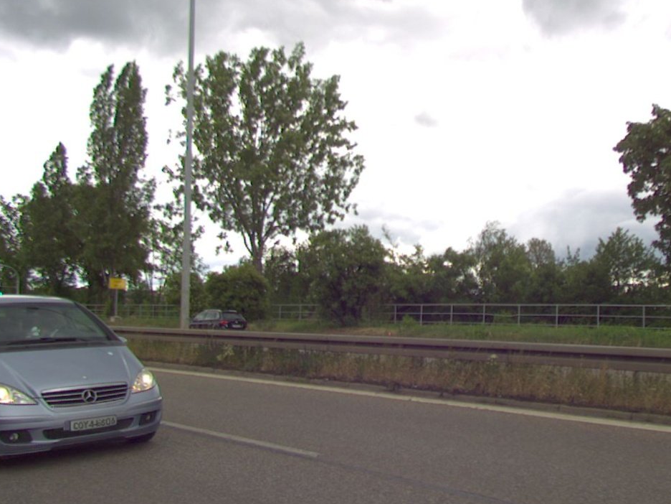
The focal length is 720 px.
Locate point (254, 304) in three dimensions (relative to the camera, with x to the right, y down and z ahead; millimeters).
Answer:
(-5027, 3189, 45597)

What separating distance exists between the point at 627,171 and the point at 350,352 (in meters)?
24.8

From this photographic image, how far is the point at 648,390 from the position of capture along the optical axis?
343 inches

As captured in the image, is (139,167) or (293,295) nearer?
(293,295)

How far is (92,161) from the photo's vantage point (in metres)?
60.0

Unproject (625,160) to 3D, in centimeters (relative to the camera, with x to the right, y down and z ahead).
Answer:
(1334, -411, 3193)

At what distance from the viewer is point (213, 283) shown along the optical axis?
1785 inches

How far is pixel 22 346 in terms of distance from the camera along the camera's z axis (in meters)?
7.95

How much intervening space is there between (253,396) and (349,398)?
149cm

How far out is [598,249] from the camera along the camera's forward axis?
40.6 meters

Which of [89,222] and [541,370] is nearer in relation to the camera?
[541,370]

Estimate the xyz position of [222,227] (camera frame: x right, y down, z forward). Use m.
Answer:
(-8.89, -1.78, 58.67)

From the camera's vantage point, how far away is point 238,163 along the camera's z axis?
50615mm

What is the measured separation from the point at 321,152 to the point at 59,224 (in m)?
30.2

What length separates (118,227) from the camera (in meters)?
59.2

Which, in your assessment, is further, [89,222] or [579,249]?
[89,222]

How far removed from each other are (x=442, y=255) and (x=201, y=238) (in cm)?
1669

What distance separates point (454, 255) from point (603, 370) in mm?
31645

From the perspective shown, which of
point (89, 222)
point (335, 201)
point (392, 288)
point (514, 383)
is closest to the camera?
point (514, 383)

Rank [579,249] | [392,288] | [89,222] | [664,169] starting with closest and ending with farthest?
[664,169] < [579,249] < [392,288] < [89,222]

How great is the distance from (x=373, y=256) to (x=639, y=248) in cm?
1513

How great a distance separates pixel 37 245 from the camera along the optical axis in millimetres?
66856

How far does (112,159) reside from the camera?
60733mm
